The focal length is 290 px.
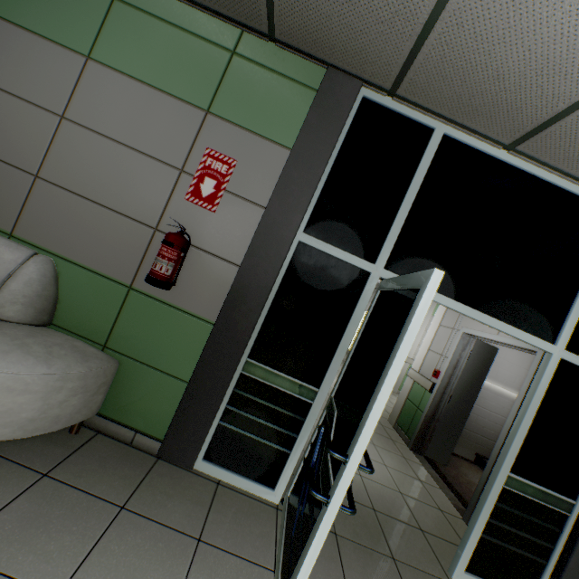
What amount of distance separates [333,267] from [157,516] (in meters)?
2.03

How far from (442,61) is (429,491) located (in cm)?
440

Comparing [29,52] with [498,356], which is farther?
[498,356]

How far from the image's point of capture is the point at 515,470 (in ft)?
7.75

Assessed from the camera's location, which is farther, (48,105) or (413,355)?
(413,355)

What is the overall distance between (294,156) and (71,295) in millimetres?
2043

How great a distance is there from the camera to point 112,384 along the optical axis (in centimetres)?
227

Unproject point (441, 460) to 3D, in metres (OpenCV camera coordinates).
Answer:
(2.46, 2.75, 4.67)

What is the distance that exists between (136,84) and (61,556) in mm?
2992

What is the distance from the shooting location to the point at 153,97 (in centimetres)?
224

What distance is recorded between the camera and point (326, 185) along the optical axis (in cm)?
231

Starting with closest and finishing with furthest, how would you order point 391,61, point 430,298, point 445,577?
point 430,298 → point 391,61 → point 445,577

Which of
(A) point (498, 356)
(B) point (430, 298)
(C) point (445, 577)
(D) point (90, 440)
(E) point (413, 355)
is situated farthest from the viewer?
(E) point (413, 355)

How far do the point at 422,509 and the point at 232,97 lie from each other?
4.41m

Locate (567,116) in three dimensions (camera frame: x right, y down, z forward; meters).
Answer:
(1.73, -1.08, 1.80)

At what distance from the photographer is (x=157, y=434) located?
2283mm

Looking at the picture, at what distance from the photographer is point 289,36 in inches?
83.2

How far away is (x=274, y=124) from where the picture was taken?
2262 mm

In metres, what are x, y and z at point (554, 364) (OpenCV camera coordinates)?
(2.13, 0.60, 2.33)

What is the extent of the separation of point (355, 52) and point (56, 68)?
226 cm

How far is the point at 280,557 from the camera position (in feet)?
5.80

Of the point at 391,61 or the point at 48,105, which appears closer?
the point at 391,61

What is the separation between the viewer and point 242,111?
7.40 feet
